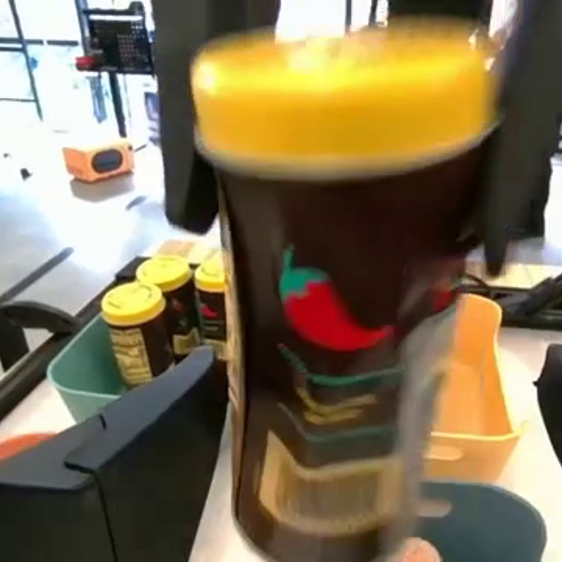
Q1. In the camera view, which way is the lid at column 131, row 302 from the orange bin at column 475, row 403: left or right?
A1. Left

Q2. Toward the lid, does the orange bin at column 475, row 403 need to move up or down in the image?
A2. Up

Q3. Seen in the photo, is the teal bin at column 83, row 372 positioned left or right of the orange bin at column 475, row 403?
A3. Left

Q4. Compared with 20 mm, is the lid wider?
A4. Yes

